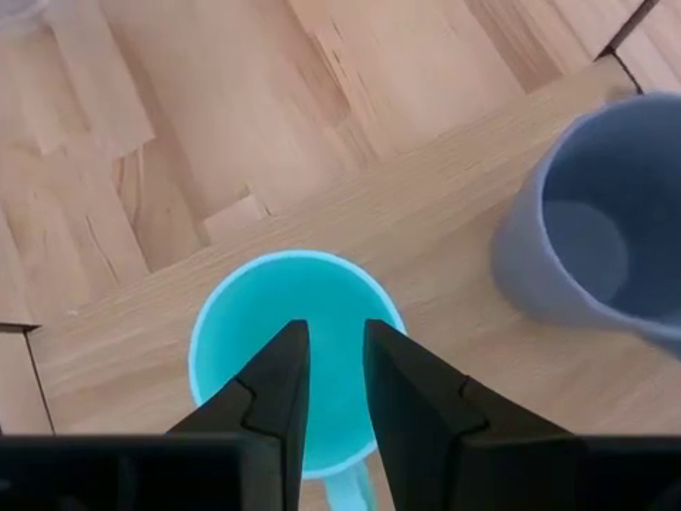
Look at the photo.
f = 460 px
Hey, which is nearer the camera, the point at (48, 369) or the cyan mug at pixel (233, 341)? The cyan mug at pixel (233, 341)
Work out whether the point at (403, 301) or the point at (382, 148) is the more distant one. The point at (382, 148)
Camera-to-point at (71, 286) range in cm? 32.6 centimeters
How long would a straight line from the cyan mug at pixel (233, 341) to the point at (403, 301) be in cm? 10.4 centimeters
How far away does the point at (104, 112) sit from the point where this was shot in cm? 35.0 centimeters
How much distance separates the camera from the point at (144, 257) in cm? 32.6 centimeters
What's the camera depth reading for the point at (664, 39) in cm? 33.3 centimeters
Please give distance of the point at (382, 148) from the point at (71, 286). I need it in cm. 24.9 centimeters
